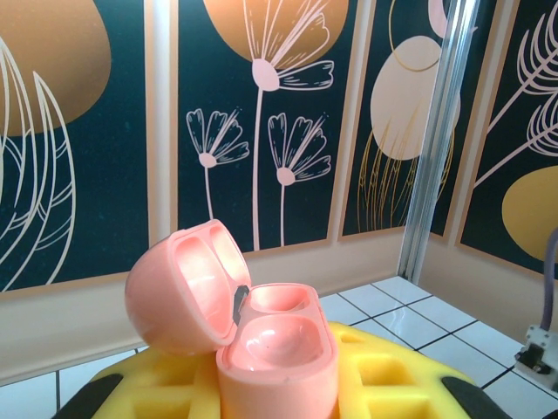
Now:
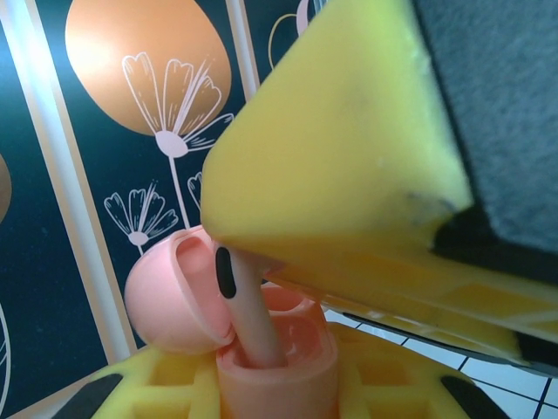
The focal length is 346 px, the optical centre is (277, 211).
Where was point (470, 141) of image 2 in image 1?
out of view
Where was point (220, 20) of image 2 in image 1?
out of view
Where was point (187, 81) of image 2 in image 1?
[300, 13]
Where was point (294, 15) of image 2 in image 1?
out of view
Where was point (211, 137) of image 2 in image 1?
[305, 80]
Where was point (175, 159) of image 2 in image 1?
[264, 92]
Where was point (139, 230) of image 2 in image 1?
[211, 152]
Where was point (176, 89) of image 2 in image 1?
[287, 18]
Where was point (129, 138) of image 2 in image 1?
[227, 57]
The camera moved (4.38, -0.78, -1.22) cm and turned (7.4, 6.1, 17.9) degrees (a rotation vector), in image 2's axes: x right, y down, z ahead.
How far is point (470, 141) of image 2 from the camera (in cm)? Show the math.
Same point in image 1: out of view, so can't triangulate
Depth: about 3.2 cm
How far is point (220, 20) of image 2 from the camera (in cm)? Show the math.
Same point in image 1: out of view, so can't triangulate
Depth: about 62.3 cm
